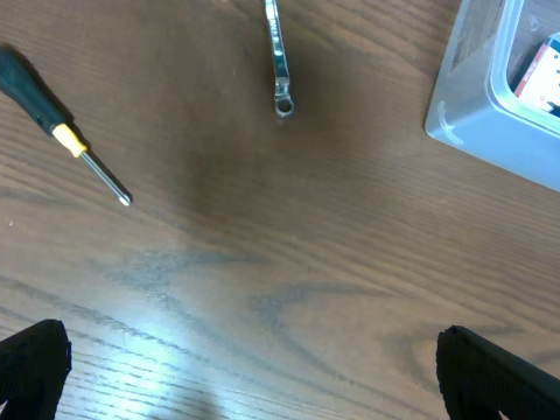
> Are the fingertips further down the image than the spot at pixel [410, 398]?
no
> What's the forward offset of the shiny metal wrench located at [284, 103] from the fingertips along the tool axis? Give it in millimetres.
~235 mm
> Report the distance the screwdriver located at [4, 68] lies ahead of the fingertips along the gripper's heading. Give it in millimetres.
~207 mm
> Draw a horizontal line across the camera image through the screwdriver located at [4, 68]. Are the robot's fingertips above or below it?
below
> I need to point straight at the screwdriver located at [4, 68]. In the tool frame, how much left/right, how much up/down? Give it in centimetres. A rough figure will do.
17 cm to the left, 5 cm up
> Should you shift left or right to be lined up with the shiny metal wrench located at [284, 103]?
right
